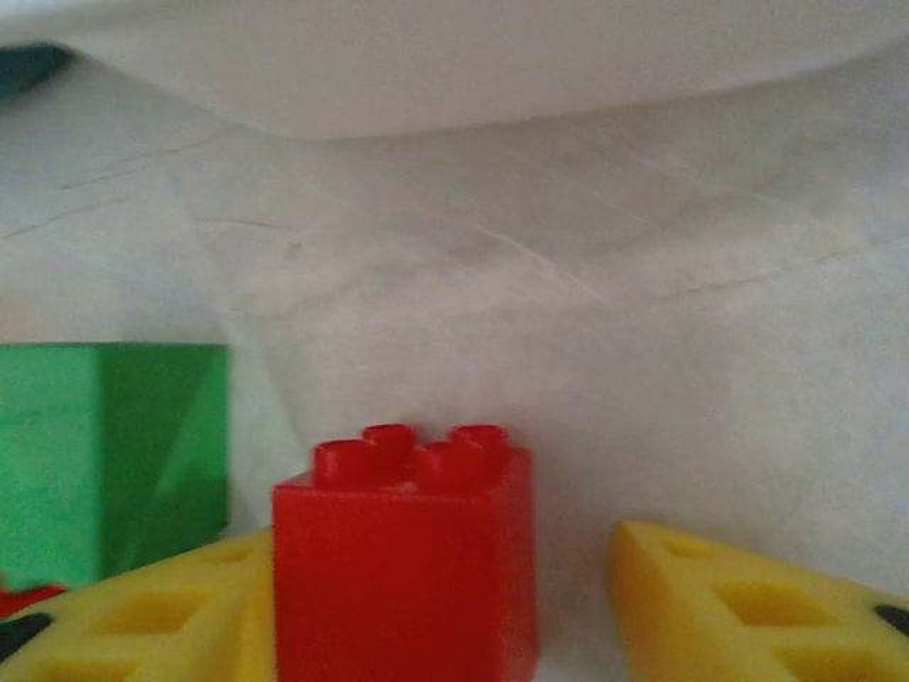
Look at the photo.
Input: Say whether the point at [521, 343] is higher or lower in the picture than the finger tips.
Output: higher
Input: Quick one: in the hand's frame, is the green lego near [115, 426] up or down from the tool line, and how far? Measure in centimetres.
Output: 2.1 centimetres up
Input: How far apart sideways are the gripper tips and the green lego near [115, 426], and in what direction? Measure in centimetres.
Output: 5.5 centimetres to the left
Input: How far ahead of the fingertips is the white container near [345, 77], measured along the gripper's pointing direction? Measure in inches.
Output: ~0.3 inches
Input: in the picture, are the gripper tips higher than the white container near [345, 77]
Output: no
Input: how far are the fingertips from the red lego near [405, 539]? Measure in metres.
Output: ~0.023 metres
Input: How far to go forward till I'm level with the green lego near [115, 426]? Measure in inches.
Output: ~0.2 inches
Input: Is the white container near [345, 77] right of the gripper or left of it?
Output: left
